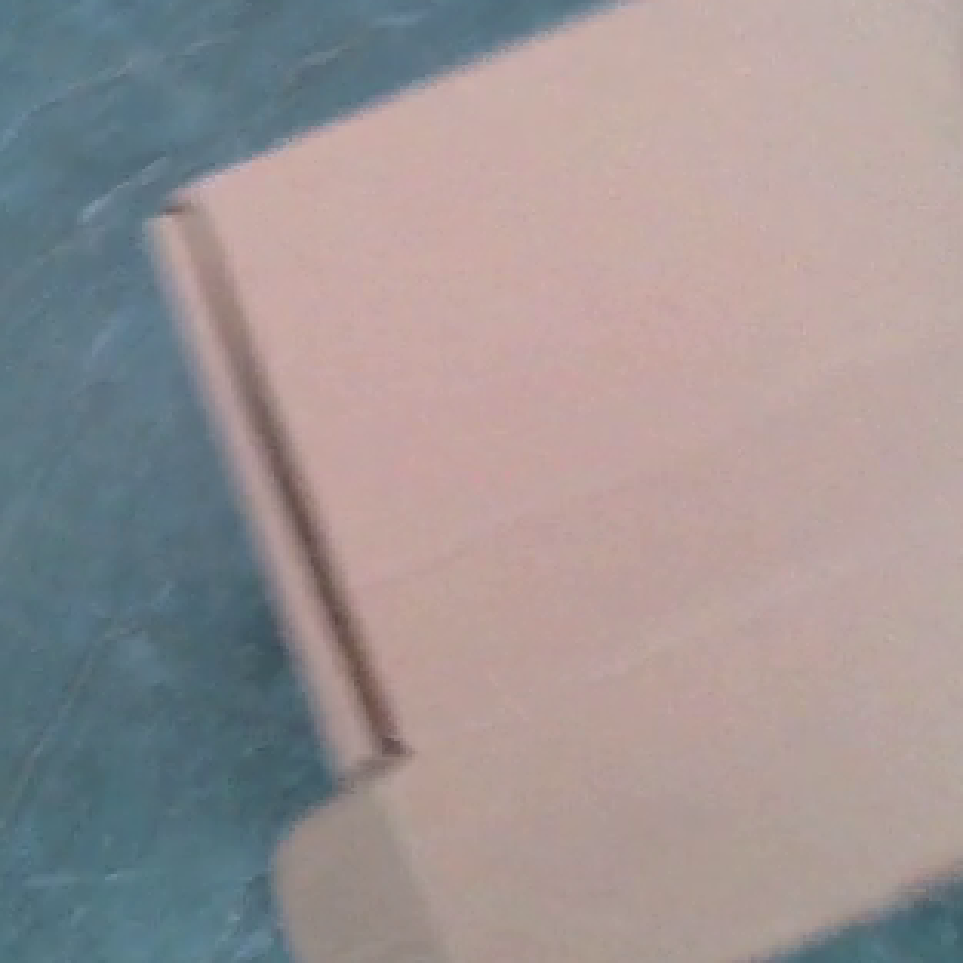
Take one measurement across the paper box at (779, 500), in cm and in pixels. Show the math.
Actual size ≈ 14.0 cm
Opposite edges: (576, 22), (939, 877)
Size in pixels = √((939 - 576)² + (877 - 22)²) = 929 px
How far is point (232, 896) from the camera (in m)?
0.247
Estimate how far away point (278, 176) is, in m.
0.201
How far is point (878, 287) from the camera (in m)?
0.174
